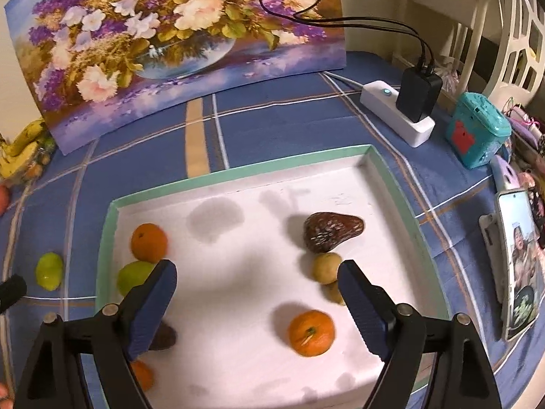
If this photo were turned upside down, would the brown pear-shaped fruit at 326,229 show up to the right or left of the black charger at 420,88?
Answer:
right
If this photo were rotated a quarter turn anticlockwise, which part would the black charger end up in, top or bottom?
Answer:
top
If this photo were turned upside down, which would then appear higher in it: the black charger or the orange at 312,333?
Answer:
the orange
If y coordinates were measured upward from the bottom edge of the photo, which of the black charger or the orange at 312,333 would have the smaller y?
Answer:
the orange
